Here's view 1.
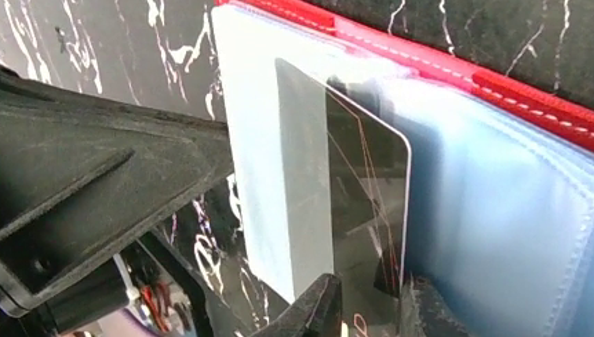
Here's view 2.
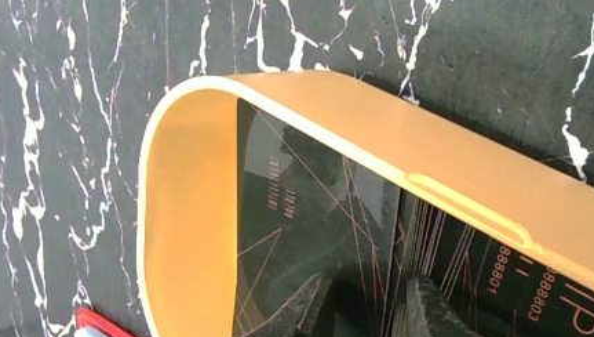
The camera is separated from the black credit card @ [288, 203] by 150mm.
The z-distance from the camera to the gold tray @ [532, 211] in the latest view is 97mm.
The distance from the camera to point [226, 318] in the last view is 192mm.
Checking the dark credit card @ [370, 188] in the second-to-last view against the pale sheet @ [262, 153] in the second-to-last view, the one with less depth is the dark credit card.
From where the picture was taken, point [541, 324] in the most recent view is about 127mm away.
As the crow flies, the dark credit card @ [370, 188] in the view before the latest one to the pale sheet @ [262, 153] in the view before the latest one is 47mm.
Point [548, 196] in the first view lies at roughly 94mm from the camera.
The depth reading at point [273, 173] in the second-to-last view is 170mm.
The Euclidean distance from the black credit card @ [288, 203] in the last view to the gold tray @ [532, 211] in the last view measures 68mm.
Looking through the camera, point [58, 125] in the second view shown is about 305mm away.
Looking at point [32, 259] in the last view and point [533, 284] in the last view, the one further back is point [32, 259] in the last view.
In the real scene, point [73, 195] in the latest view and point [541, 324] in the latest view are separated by 247mm, point to point.
